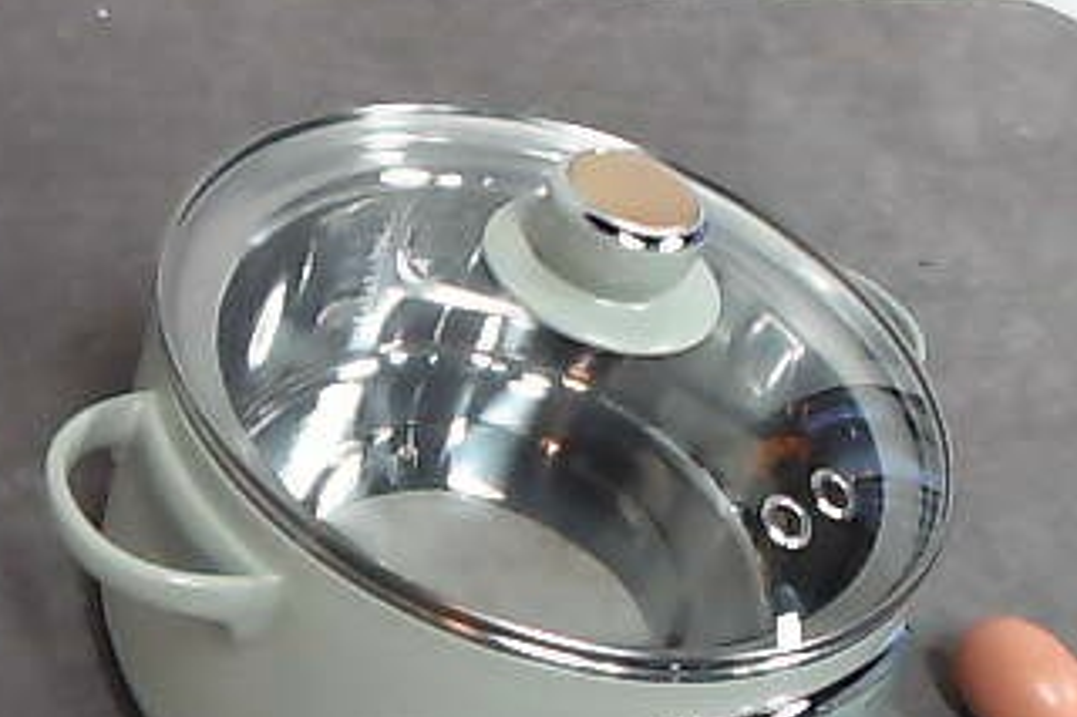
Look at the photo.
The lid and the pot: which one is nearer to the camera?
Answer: The pot
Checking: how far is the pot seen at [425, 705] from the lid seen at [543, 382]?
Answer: About 19.4 cm
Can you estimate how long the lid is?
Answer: About 23.0 cm
